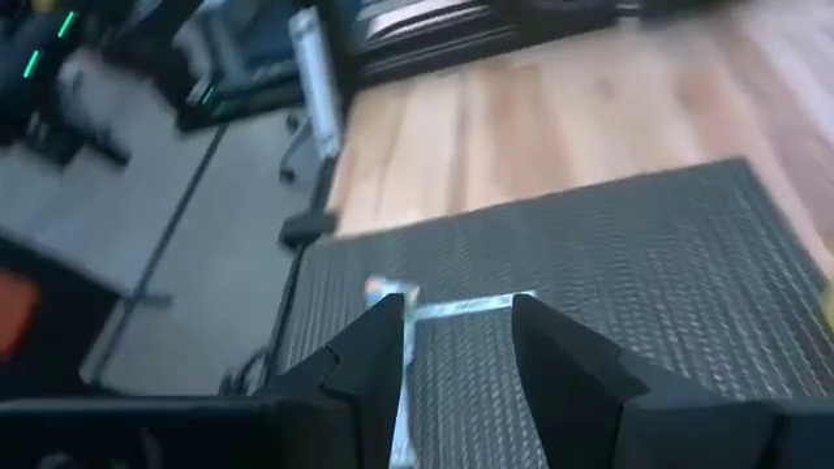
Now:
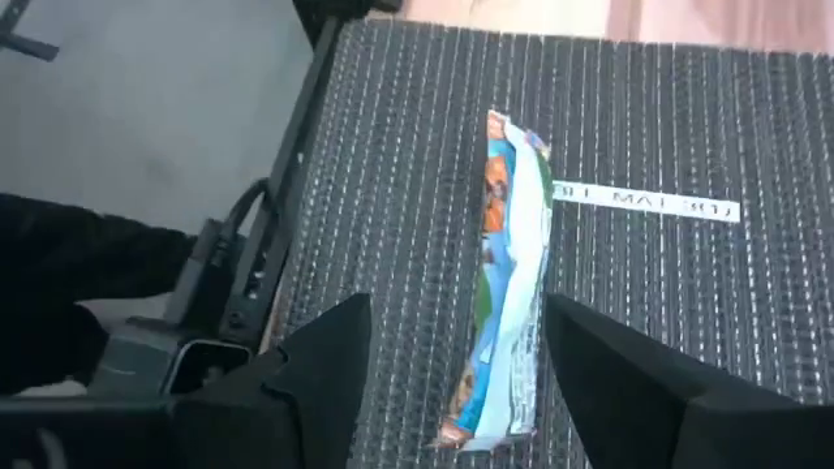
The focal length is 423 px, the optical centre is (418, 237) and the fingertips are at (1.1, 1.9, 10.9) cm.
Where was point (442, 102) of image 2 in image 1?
[357, 281]
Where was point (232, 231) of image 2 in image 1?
[240, 379]
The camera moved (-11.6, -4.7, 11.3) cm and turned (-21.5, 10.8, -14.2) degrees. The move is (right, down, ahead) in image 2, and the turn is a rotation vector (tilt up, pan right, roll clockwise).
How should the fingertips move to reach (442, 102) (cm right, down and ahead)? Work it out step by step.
In image 1: (357, 281)
Lens distortion: small
Corrected for the turn = (357, 281) rotated by (21.5, -10.8, 14.2) degrees = (279, 90)
Disparity in x = 279 − 442 = -163 px
Pixels from centre = 279 − 418 = -139 px
Depth = (focal length × move right − pixels from centre × move ahead) ÷ disparity = (423 × (-11.6) − (-139) × 11.3) ÷ (-163) = (-4906.8 − (-1570.7)) ÷ (-163) = -3336.1 ÷ (-163) = 20.5 cm
Right of the camera = (x − centre x) × depth ÷ focal length = (442 − 418) × 20.5 ÷ 423 = 1.2 cm
Down from the camera = (y − centre y) × depth ÷ focal length = (102 − 237) × 20.5 ÷ 423 = -6.5 cm
Offset = (right, down, depth) − fingertips = (1.2, -6.5, 20.5) − (1.1, 1.9, 10.9) = (0.1, -8.4, 9.6) cm
Between the fingers? no
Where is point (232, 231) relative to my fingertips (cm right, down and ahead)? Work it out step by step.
In image 1: (240, 379)
Lens distortion: small
Corrected for the turn = (240, 379) rotated by (21.5, -10.8, 14.2) degrees = (133, 161)
Disparity in x = 133 − 232 = -99 px
Pixels from centre = 133 − 418 = -285 px
Depth = (focal length × move right − pixels from centre × move ahead) ÷ disparity = (423 × (-11.6) − (-285) × 11.3) ÷ (-99) = (-4906.8 − (-3220.5)) ÷ (-99) = -1686.3 ÷ (-99) = 17.0 cm
Right of the camera = (x − centre x) × depth ÷ focal length = (232 − 418) × 17.0 ÷ 423 = -7.5 cm
Down from the camera = (y − centre y) × depth ÷ focal length = (231 − 237) × 17.0 ÷ 423 = -0.2 cm
Offset = (right, down, depth) − fingertips = (-7.5, -0.2, 17.0) − (1.1, 1.9, 10.9) = (-8.6, -2.1, 6.1) cm
Between the fingers? no
